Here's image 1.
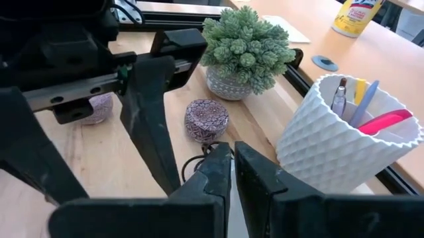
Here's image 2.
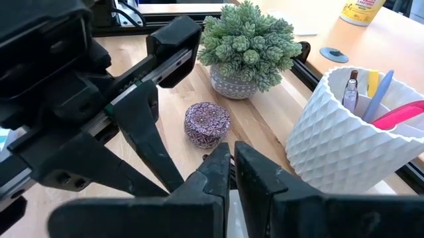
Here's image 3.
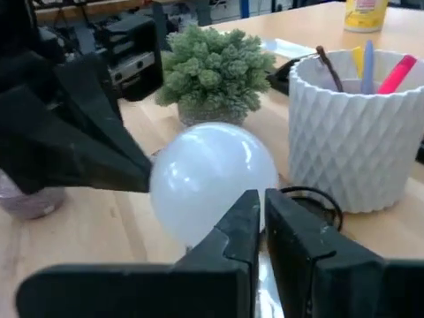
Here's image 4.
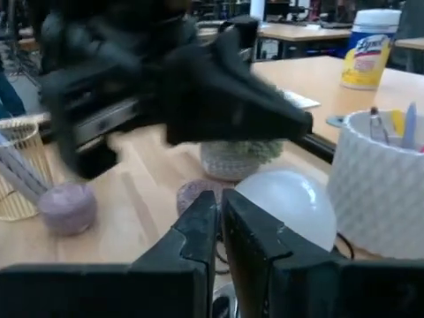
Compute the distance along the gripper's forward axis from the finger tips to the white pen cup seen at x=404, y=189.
4.8 in.
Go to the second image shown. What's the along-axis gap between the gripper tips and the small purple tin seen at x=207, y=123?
6.2 in.
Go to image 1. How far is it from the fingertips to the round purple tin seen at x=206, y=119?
7.0 in.
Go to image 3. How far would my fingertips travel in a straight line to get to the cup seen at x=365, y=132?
5.2 in.
